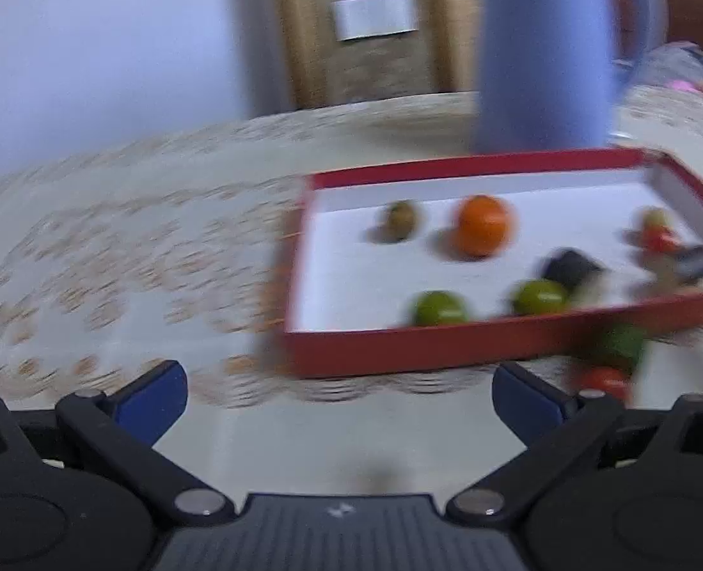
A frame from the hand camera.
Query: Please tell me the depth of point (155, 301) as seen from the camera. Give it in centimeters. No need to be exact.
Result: Around 32 cm.
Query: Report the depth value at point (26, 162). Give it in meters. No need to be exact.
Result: Around 0.90 m.
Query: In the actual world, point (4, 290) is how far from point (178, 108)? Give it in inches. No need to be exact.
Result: Around 30 in.
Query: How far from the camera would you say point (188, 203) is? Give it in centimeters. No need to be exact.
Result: Around 44 cm.
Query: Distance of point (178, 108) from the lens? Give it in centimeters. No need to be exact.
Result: Around 98 cm.
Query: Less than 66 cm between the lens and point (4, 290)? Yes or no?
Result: Yes.
